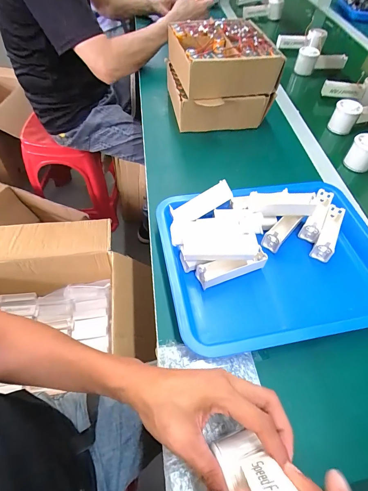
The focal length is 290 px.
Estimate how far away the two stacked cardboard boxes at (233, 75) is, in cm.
63.2
